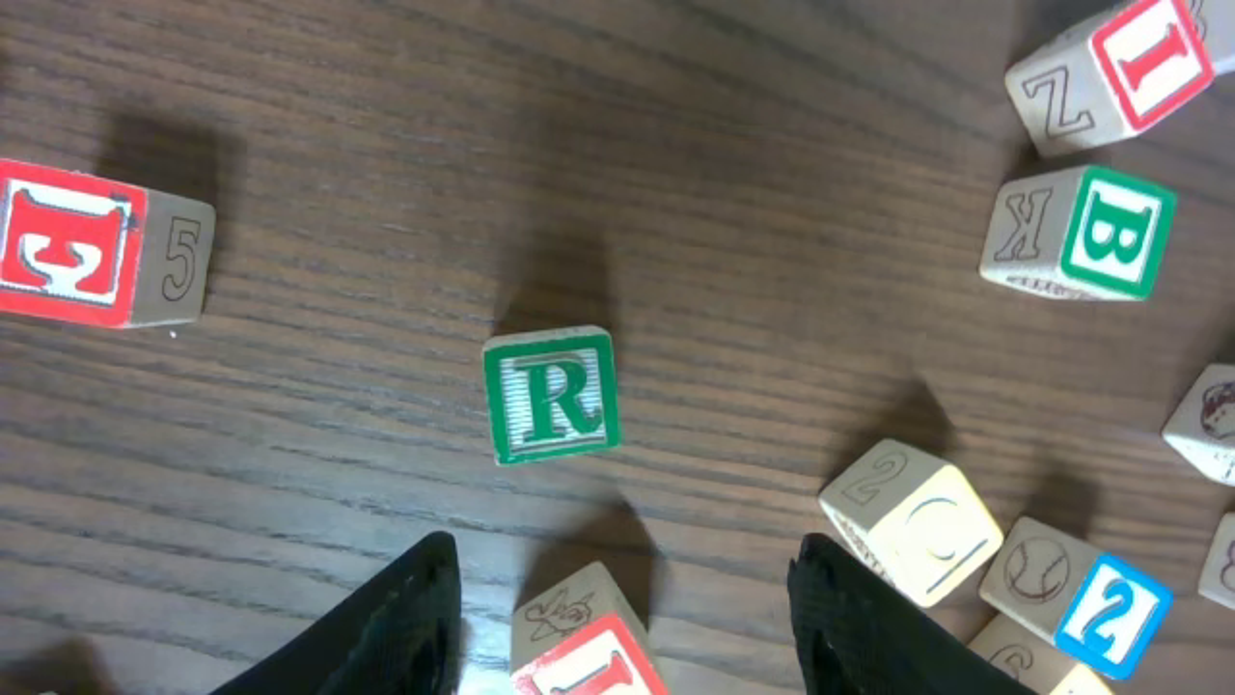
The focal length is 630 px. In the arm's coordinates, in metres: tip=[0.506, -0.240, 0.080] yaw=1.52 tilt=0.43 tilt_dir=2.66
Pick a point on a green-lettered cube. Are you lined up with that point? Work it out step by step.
Green-lettered cube: at (550, 373)
Going straight down, the gripper lands at: (562, 448)
Error right in the image ≈ -0.005 m
Error up in the image ≈ 0.024 m
Image right, in the arm's axes = (cos(yaw), sin(yaw)) = (cos(1.52), sin(1.52)) = (0.051, 0.999)
Image up, in the arm's axes = (-sin(yaw), cos(yaw)) = (-0.999, 0.051)
Move = error right * image right + error up * image up = -0.005 * (0.051, 0.999) + 0.024 * (-0.999, 0.051) = (-0.024, -0.004) m
Goal = tip + move = (0.506, -0.240) + (-0.024, -0.004) = (0.482, -0.244) m
Distance to move = sqrt((-0.024)^2 + (-0.004)^2) = 0.024 m
Lined up (within 0.02 m)? 0.024 >= 0.02, so no
